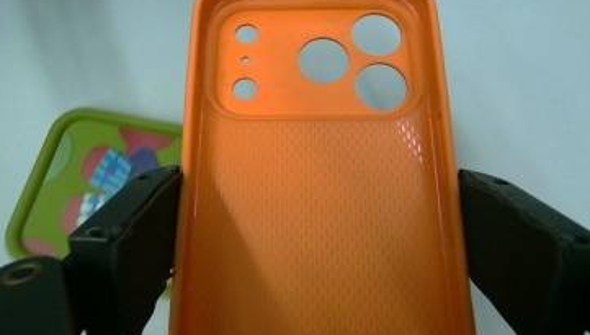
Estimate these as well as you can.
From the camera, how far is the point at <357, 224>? 3.5 in
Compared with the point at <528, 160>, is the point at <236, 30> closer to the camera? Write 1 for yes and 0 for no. 1
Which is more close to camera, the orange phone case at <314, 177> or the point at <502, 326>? The orange phone case at <314, 177>
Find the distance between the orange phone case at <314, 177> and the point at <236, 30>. 1.9 in
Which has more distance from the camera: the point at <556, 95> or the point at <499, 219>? The point at <556, 95>
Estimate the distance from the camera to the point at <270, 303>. 3.3 in
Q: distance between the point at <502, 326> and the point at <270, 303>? 4.9 in
